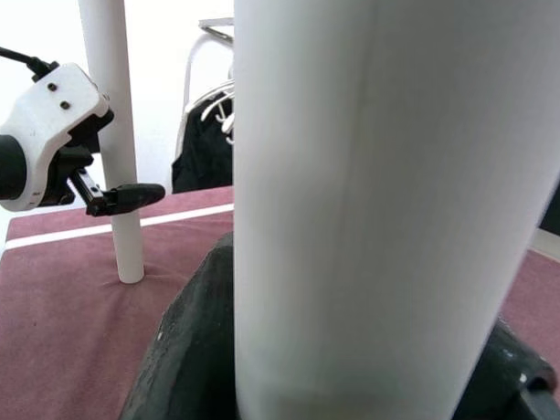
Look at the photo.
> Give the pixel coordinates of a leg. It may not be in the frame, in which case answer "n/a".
(388, 200)
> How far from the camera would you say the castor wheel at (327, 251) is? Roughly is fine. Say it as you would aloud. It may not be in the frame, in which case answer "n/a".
n/a
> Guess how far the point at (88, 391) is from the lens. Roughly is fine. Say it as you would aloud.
Twenty-nine centimetres
